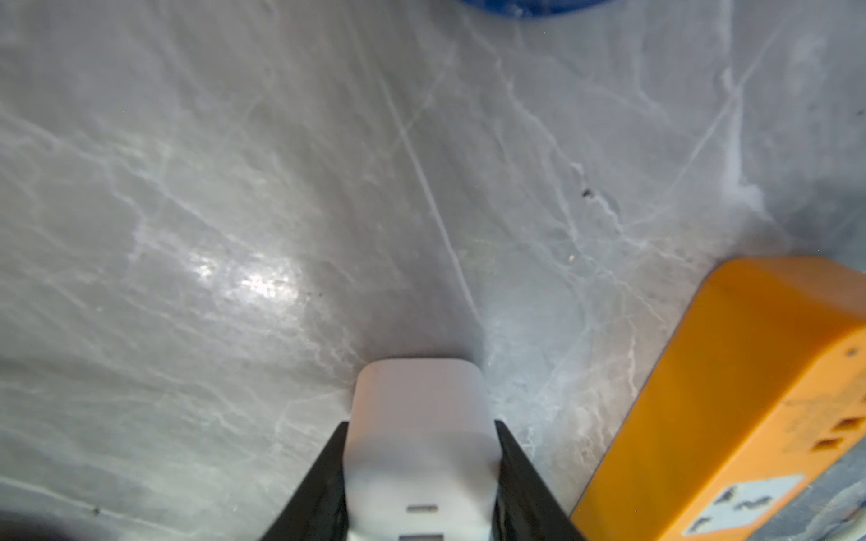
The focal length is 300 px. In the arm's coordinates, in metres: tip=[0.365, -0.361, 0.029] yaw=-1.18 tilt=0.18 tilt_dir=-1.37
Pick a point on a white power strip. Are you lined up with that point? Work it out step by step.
White power strip: pixel (417, 393)
Going straight down, the gripper lands at: (423, 437)
Error right in the picture ≈ -0.002 m
Error up in the picture ≈ 0.022 m
Picture right, in the arm's axes = (cos(yaw), sin(yaw)) = (cos(-1.18), sin(-1.18)) = (0.381, -0.925)
Picture up, in the arm's axes = (-sin(yaw), cos(yaw)) = (0.925, 0.381)
Move = error right × picture right + error up × picture up = -0.002 × (0.381, -0.925) + 0.022 × (0.925, 0.381) = (0.020, 0.010) m
Goal = tip + move = (0.365, -0.361) + (0.020, 0.010) = (0.385, -0.351) m
Distance to move = √(0.020² + 0.010²) = 0.022 m
Lined up (within 0.02 m)? 0.022 ≥ 0.02, so no
